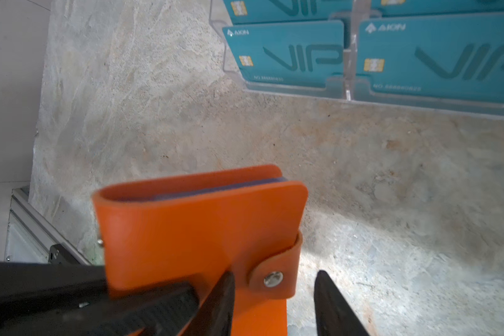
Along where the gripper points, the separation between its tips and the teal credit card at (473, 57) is 5.4 centimeters.
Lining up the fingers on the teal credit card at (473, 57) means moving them 10.3 centimeters to the right and 8.5 centimeters up.
